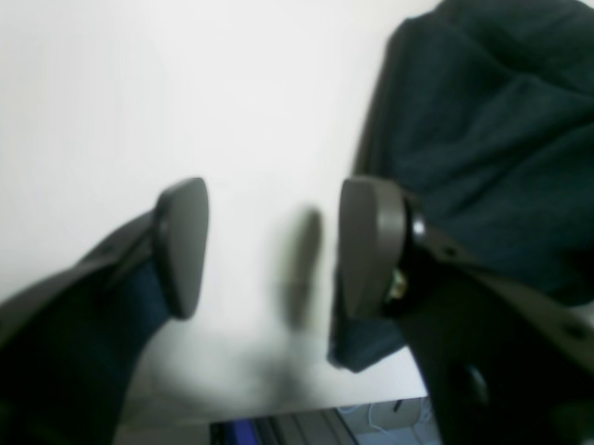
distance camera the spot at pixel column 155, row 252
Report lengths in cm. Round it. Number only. 8
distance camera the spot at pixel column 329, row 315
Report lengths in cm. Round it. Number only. 17
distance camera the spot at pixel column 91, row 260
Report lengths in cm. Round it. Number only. 7
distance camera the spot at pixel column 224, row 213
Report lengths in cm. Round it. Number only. 13
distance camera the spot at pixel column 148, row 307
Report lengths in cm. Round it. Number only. 8
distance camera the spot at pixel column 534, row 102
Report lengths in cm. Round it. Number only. 17
